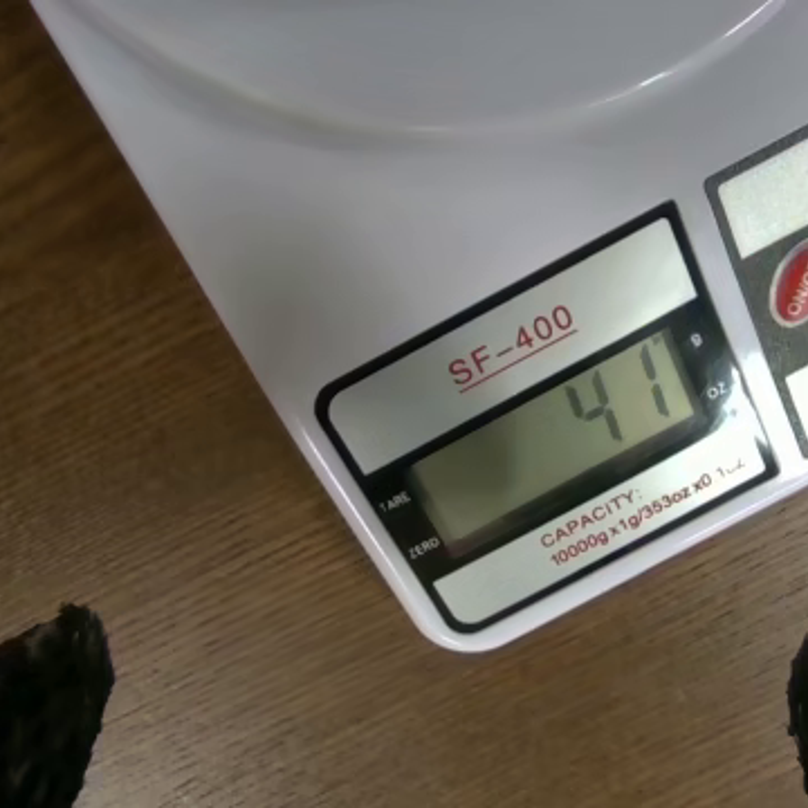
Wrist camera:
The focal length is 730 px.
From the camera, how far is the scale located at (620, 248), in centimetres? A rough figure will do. About 12 centimetres.
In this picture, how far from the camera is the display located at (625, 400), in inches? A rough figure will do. 5 inches from the camera.
